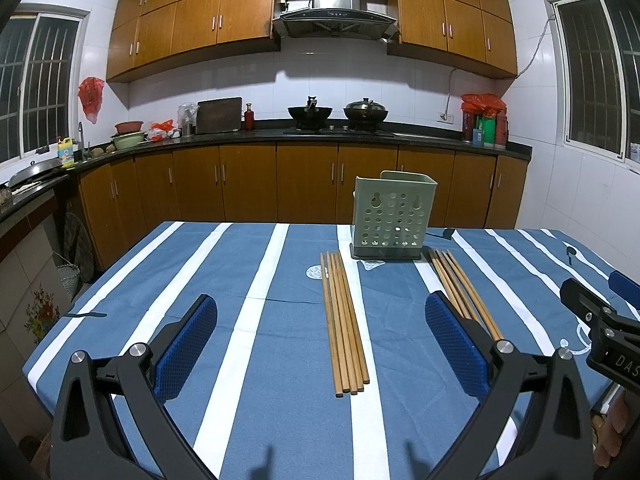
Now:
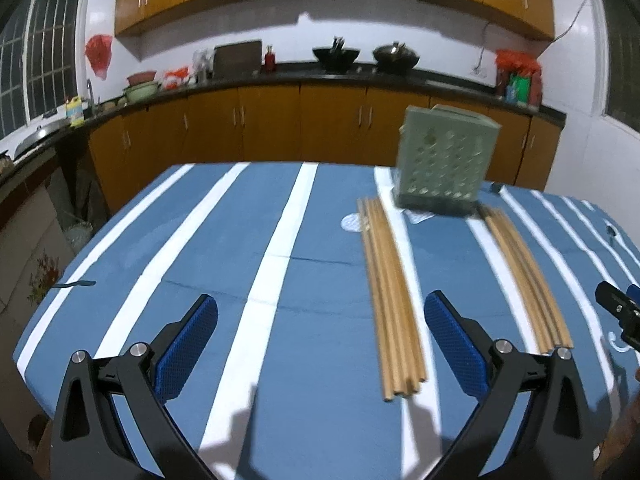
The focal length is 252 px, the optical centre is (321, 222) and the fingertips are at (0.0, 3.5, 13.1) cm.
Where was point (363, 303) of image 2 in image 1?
[321, 330]
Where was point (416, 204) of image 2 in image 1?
[370, 254]
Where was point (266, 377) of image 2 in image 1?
[248, 384]
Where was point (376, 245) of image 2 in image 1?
[333, 288]
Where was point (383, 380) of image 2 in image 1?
[335, 382]
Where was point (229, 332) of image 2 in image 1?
[220, 351]
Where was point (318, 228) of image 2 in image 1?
[288, 277]
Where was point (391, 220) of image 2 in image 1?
[346, 268]
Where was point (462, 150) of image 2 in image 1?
[404, 207]
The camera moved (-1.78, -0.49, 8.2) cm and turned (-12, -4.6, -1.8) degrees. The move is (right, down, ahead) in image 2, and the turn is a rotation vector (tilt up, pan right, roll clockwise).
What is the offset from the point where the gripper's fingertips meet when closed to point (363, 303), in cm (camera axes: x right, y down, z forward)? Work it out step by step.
Match in image 1: (321, 330)
Lens distortion: too large to triangulate
Depth by eye ≈ 21.2 cm
Right of the camera ≈ 3.7 cm
Down from the camera ≈ 7.1 cm
Offset = (right, down, depth) - fingertips = (3.7, 7.1, 21.2) - (0.0, 3.5, 13.1) = (3.7, 3.6, 8.1) cm
Is that point where the fingertips would close? no
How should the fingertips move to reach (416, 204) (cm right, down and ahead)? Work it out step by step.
Match in image 1: (370, 254)
Lens distortion: too large to triangulate
Depth by eye ≈ 33.9 cm
Right of the camera ≈ 13.4 cm
Down from the camera ≈ -2.6 cm
Offset = (right, down, depth) - fingertips = (13.4, -2.6, 33.9) - (0.0, 3.5, 13.1) = (13.4, -6.1, 20.8) cm
Is that point where the fingertips would close? no
